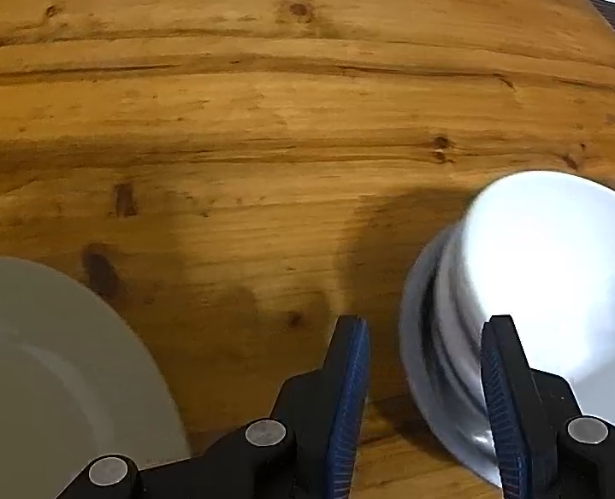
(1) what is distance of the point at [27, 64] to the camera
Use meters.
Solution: Its depth is about 0.27 m.
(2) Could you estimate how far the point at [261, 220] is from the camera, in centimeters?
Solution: The camera is 24 cm from the point at [261, 220].
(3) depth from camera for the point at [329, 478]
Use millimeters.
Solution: It's about 79 mm away.
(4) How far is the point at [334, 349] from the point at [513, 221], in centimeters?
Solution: Just about 9 cm.
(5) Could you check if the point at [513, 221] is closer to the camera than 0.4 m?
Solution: Yes.
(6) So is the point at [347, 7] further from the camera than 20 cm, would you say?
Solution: Yes.
